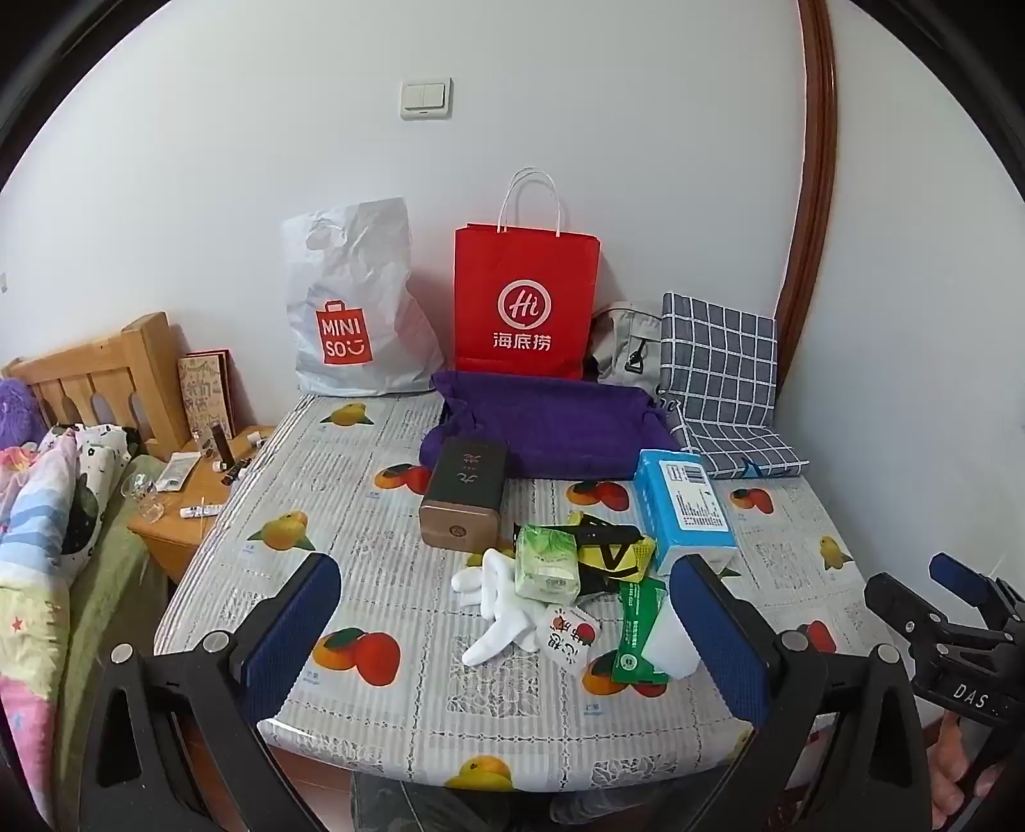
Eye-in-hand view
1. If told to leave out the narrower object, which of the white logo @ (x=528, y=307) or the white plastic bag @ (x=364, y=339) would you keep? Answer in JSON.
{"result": "the white plastic bag"}
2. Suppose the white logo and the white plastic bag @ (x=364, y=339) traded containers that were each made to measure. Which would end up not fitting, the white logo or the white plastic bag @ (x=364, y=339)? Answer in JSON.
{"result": "the white plastic bag"}
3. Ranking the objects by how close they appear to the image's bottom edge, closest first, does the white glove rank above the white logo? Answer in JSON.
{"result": "yes"}
